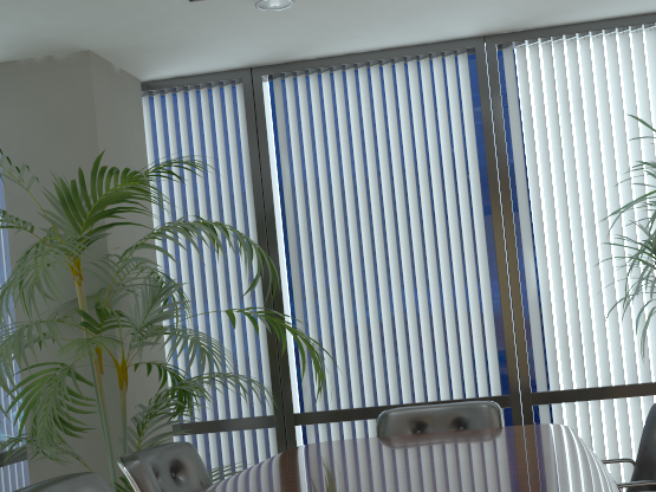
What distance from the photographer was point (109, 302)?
579cm

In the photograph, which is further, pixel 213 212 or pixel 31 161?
pixel 213 212

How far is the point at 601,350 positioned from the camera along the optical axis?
644 centimetres

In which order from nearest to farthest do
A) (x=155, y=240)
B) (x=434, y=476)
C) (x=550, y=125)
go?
(x=434, y=476) → (x=550, y=125) → (x=155, y=240)

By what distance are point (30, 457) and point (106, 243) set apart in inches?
52.1

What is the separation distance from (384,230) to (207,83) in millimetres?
1507

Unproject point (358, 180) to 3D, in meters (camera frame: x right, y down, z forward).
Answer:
(0.20, -0.42, 6.81)

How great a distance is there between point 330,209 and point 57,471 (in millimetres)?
2325

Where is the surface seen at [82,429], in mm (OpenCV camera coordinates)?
(-1302, 977, 5560)

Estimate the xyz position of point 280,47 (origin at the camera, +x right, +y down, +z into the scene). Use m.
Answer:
(-0.29, -1.21, 6.48)

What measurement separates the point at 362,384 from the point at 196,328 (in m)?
1.18

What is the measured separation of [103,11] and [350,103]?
1892 mm

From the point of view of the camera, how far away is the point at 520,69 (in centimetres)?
665

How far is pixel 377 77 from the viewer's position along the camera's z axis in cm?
680

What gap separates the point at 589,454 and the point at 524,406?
271 centimetres

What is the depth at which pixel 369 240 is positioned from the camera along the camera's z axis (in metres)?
6.74

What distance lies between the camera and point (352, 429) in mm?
6751

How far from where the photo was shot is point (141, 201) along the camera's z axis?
22.0ft

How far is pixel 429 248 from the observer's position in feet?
21.9

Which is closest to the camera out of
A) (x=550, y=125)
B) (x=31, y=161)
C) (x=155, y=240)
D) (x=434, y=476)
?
(x=434, y=476)

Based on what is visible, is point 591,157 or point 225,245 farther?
point 225,245

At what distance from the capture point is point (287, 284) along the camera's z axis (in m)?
6.89
